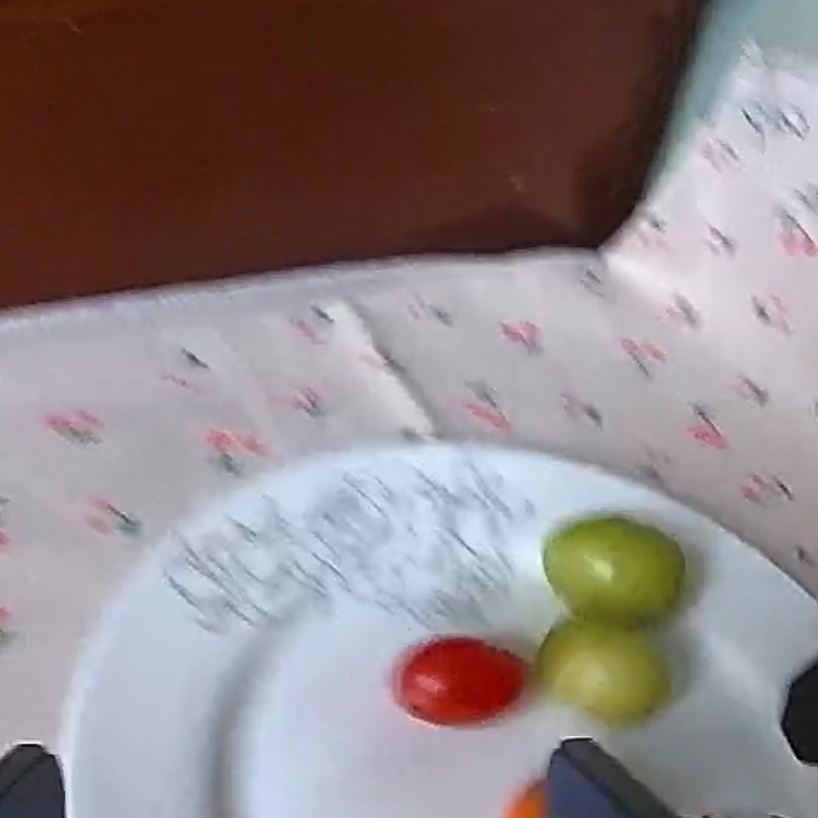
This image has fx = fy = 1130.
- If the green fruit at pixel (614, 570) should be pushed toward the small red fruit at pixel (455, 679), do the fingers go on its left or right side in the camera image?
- Right.
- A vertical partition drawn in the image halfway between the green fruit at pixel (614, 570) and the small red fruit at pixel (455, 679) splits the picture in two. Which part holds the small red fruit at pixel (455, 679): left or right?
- Left.
